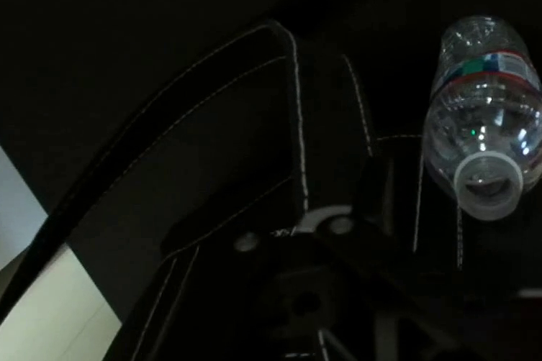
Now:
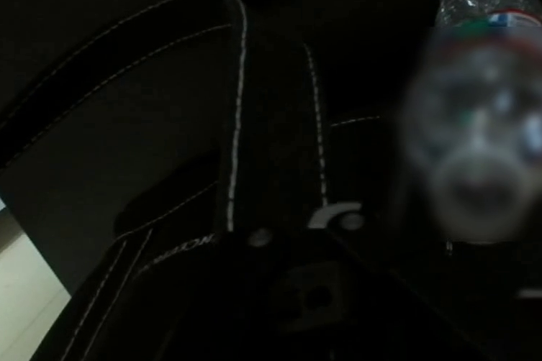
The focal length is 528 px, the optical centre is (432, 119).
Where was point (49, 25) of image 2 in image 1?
[108, 74]
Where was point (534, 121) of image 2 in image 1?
[523, 133]
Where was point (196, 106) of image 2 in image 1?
[233, 137]
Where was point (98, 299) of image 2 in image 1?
[158, 307]
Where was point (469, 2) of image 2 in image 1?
[467, 43]
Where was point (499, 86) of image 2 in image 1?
[495, 108]
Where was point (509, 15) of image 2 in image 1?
[499, 54]
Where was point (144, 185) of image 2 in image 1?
[185, 209]
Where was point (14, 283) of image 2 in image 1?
[41, 316]
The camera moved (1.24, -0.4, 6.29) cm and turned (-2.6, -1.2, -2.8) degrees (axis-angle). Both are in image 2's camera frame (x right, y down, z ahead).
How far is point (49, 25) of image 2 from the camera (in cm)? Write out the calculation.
Match in image 1: (108, 74)
Lens distortion: small
With the camera's turn undone = (108, 74) rotated by (2.6, 1.2, 2.8) degrees = (124, 35)
Disparity in x = 124 - 49 = 75 px
Pixels from centre = 124 - 432 = -308 px
Depth = (focal length * move right - pixels from centre * move ahead) / disparity = (528 * 1.24 - (-308) * 6.29) / 75 = (654.72 - (-1937.32)) / 75 = 2592.04 / 75 = 34.6 cm
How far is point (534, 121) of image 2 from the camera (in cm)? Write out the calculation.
Match in image 1: (523, 133)
Lens distortion: small
With the camera's turn undone = (523, 133) rotated by (2.6, 1.2, 2.8) degrees = (534, 114)
Disparity in y = 114 - 121 = -7 px, too small to triangulate
Estimated depth: about 18.3 cm
